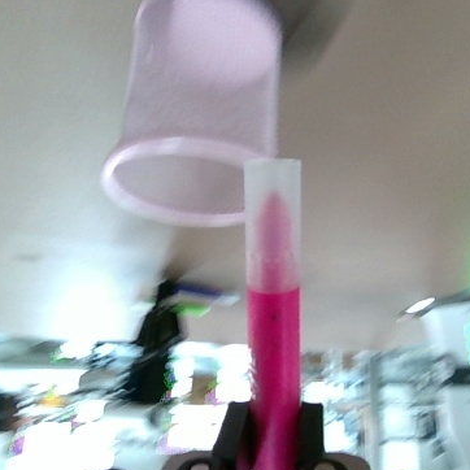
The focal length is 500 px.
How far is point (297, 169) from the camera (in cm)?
13.8
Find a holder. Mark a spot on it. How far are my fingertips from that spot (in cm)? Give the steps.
Where the fingertips would meet: pixel (277, 433), depth ≈ 16.4 cm
Holder: pixel (201, 82), depth ≈ 24.0 cm
Ahead = object depth - fingertip depth = 24.0 - 16.4 = 7.6 cm
Right of the fingertips ≈ -4.2 cm
Down from the fingertips ≈ -14.0 cm
Total distance = √(ahead² + right² + down²) = √(7.6² + (-4.2)² + (-14.0)²) = 16.5 cm
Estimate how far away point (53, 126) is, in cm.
37.1
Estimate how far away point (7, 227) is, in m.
0.56
